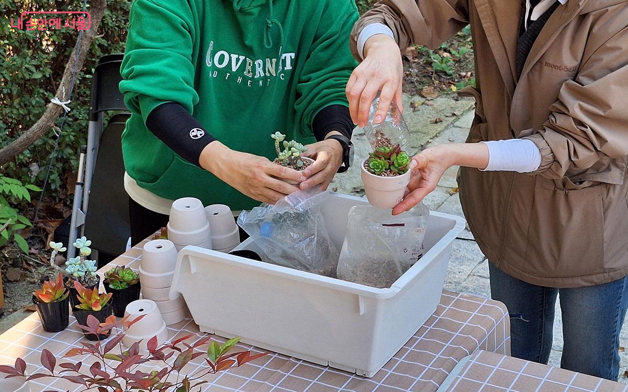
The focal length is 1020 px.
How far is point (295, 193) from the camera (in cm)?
190.1
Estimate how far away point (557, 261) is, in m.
2.022
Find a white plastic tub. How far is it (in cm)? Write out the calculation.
Position in the image: (316, 299)
Edge pixels: (172, 297), (439, 297)
Apparent size = 439 - 172 = 267 px
Real size ≈ 45.6 cm
Distance from the camera = focal length × real size / apparent size = 1020 × 45.6 / 267 = 174.2 cm
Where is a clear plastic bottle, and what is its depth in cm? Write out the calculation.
Position in the image: (388, 128)
Edge pixels: (370, 111), (413, 153)
Apparent size = √((413 - 370)² + (153 - 111)²) = 60 px
Real size ≈ 11.1 cm
Distance from the camera = focal length × real size / apparent size = 1020 × 11.1 / 60 = 188.7 cm
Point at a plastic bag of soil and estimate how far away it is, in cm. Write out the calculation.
Position in the image: (294, 232)
Edge pixels: (254, 208), (336, 260)
Apparent size = √((336 - 254)² + (260 - 208)²) = 97 px
Real size ≈ 17.9 cm
Distance from the camera = focal length × real size / apparent size = 1020 × 17.9 / 97 = 188.2 cm
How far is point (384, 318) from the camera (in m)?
1.680
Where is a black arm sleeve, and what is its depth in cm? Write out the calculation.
Position in the image: (179, 131)
Edge pixels: (153, 109), (201, 150)
Apparent size = √((201 - 153)² + (150 - 109)²) = 63 px
Real size ≈ 12.3 cm
Distance from the camera = focal length × real size / apparent size = 1020 × 12.3 / 63 = 199.1 cm
